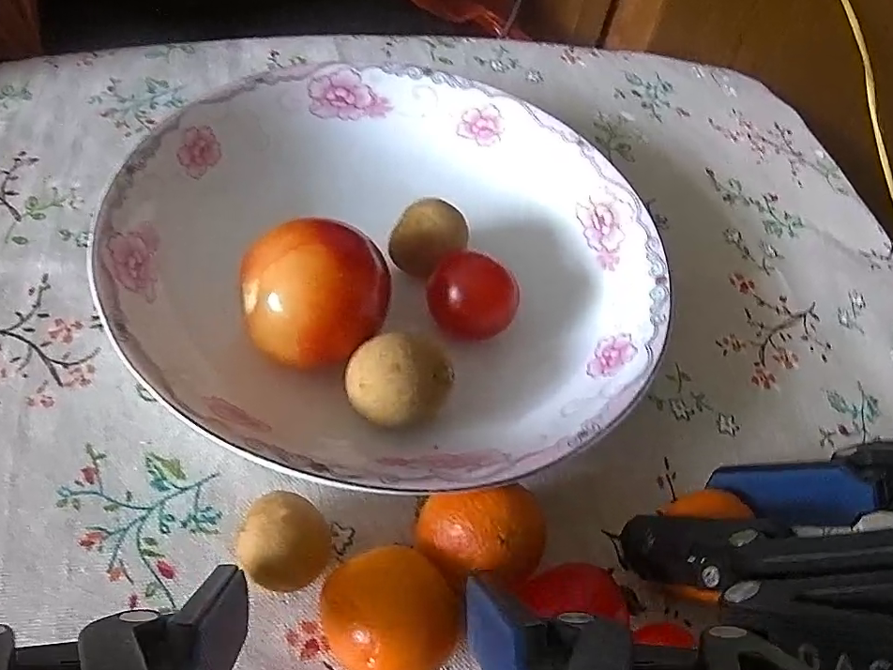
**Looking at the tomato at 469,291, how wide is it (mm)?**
Close to 28 millimetres.

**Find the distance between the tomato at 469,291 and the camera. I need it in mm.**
I'd say 207 millimetres.

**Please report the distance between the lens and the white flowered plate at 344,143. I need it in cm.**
It's 25.8 centimetres away.

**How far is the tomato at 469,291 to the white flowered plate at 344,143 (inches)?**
It comes to 3.7 inches.

